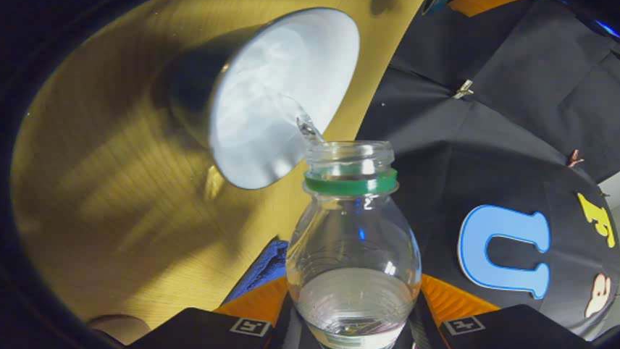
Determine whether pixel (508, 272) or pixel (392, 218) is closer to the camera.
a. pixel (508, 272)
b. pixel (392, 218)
b. pixel (392, 218)
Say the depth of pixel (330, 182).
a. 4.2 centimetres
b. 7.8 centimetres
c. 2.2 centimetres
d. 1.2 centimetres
b. 7.8 centimetres
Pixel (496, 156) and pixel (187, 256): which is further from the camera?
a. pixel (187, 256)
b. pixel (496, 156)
b. pixel (496, 156)
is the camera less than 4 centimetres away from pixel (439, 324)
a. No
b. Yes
a. No
